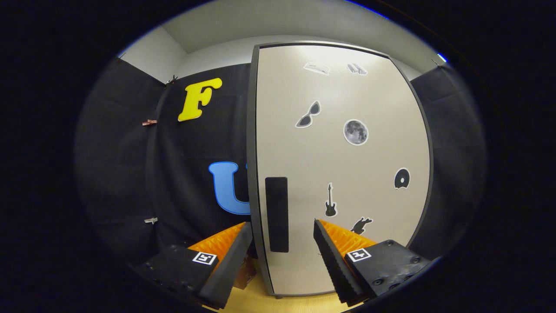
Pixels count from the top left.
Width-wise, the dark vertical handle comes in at 1.3 in.
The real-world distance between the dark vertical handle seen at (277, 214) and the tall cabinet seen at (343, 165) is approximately 5.2 in.
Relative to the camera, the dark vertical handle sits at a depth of 8.1 in.
